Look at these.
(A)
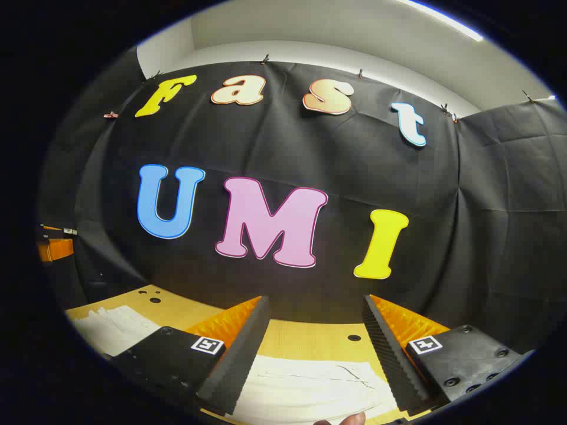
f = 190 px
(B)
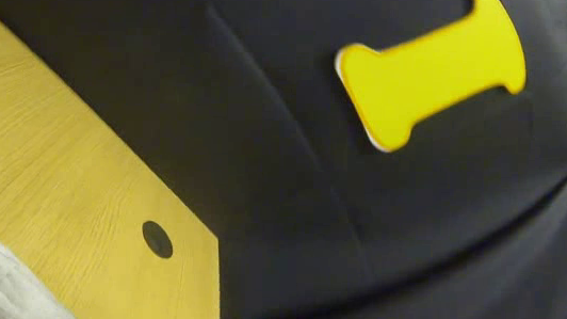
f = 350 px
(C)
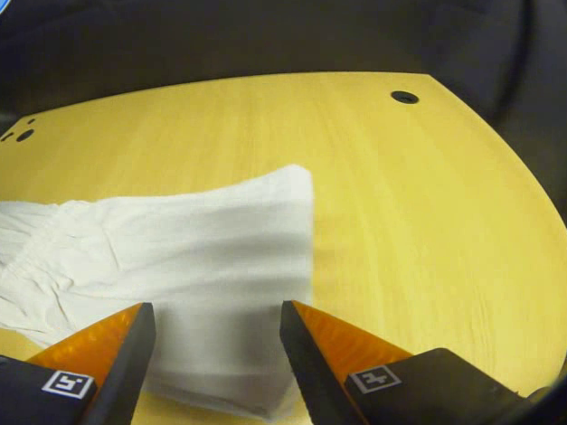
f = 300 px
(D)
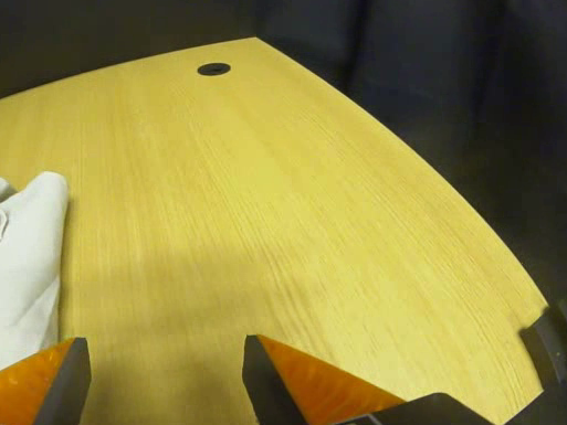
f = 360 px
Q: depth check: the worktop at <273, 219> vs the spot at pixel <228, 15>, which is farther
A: the spot at pixel <228, 15>
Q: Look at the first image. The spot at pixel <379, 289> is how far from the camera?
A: approx. 656 millimeters
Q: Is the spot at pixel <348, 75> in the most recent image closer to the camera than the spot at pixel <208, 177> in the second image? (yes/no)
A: no
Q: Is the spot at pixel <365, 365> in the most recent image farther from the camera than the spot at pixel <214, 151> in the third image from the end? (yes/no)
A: no
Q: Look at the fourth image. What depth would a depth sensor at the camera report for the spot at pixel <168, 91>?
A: approx. 484 millimeters
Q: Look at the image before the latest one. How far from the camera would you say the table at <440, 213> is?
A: approx. 300 millimeters
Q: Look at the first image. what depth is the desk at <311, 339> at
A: approx. 552 millimeters
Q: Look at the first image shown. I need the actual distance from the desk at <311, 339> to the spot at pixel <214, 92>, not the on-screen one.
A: approx. 1237 millimeters
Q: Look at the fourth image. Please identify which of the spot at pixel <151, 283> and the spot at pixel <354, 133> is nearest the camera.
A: the spot at pixel <151, 283>
